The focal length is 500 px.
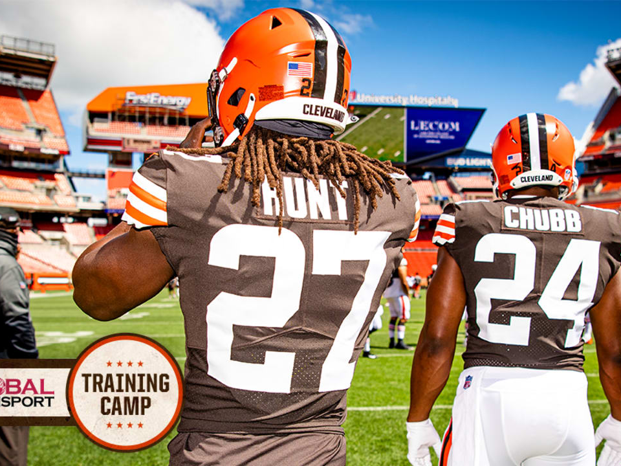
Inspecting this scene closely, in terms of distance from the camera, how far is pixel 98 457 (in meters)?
4.02

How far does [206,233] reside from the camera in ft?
3.68

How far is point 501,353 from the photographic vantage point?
204 cm

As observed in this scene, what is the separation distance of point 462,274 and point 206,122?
1.25 m

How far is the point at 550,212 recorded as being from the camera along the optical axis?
6.96 feet

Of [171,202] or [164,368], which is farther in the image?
[164,368]

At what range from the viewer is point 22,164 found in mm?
41214

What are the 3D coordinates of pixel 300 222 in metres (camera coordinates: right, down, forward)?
(-0.02, -0.02, 1.19)

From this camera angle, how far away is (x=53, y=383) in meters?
1.86

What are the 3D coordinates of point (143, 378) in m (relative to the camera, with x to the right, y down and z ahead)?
(-0.54, 0.47, 1.62)

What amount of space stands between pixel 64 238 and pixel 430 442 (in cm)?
4087

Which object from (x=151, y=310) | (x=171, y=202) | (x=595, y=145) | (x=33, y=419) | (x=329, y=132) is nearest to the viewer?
(x=171, y=202)

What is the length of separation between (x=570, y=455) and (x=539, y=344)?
431 mm

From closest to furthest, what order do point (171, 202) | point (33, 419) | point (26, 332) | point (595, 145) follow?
1. point (171, 202)
2. point (33, 419)
3. point (26, 332)
4. point (595, 145)

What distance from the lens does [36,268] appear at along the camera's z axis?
104 feet

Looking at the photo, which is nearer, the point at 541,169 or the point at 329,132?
the point at 329,132

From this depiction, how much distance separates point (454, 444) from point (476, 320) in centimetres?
51

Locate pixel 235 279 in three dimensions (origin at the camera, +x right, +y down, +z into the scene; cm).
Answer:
(-17, 10, 113)

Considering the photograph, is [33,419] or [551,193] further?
[551,193]

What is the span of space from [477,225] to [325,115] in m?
1.01

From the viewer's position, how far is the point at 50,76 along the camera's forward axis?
43381mm

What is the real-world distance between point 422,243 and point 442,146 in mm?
8054

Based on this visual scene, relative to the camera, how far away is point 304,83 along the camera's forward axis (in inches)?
53.5
